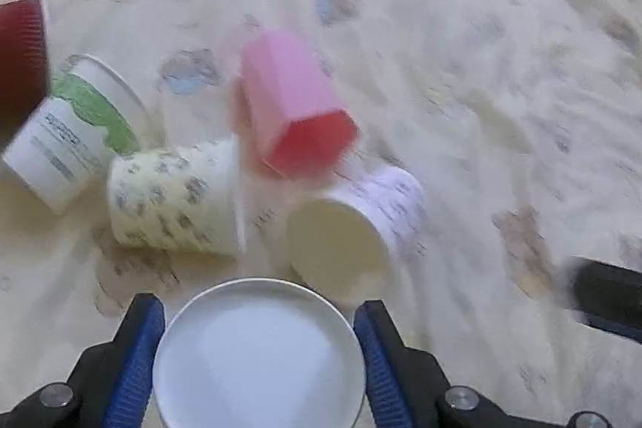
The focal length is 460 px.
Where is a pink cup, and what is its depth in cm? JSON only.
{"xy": [296, 103], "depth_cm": 28.0}
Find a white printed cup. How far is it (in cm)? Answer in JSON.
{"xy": [350, 229], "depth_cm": 23.4}
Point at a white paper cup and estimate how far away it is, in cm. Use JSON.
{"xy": [257, 385], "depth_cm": 9.0}
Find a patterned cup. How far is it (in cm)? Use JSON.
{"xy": [178, 199], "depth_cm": 23.5}
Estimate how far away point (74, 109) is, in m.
0.25
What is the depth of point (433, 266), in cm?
29.7
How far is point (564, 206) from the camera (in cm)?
33.5
